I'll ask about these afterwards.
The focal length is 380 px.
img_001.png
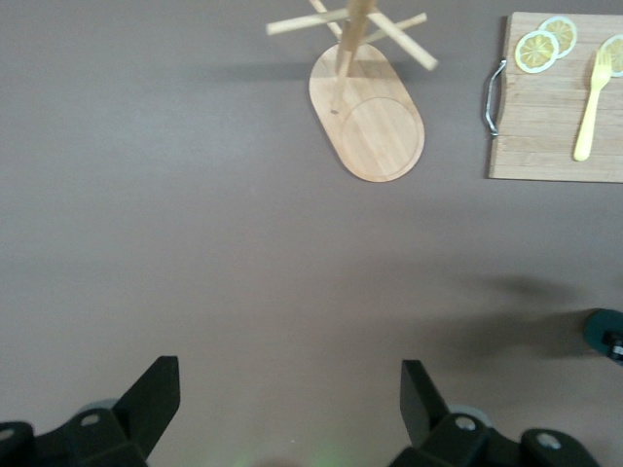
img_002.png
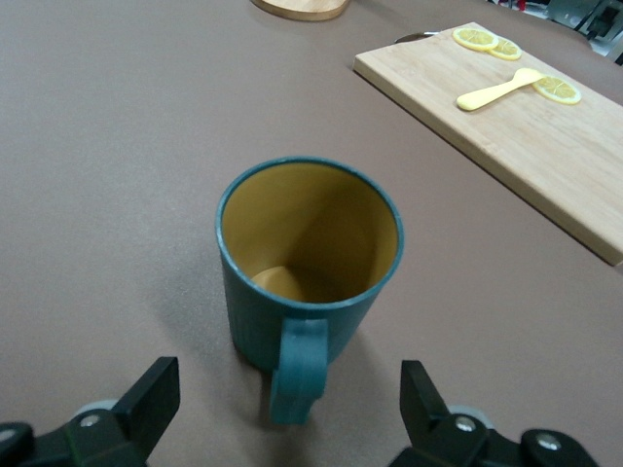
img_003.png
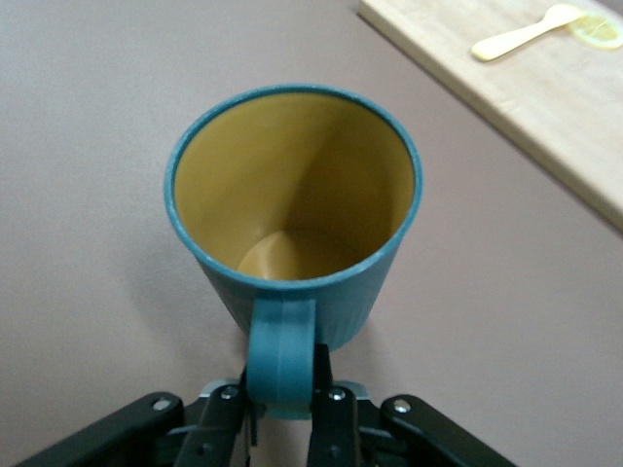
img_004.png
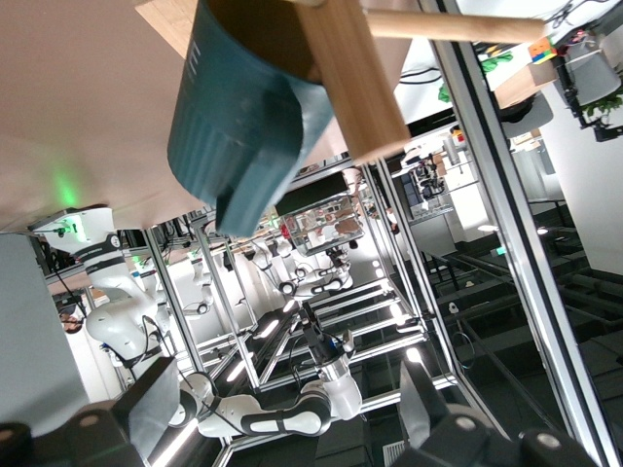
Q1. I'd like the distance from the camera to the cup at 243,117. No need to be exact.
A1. Close to 15cm.

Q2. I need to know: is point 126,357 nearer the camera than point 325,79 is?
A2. No.

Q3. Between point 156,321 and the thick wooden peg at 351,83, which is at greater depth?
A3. I think point 156,321.

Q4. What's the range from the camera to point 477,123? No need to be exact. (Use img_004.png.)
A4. 53cm from the camera.

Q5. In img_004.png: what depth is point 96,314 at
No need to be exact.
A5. I'd estimate 105cm.

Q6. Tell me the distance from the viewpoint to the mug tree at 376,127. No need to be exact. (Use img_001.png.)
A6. 58cm, roughly.

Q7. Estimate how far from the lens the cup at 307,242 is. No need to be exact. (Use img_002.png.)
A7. The depth is 24cm.

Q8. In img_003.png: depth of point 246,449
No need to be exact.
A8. Close to 12cm.

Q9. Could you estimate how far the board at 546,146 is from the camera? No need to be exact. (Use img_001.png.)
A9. Roughly 58cm.

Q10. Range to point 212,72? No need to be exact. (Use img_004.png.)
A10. About 15cm.

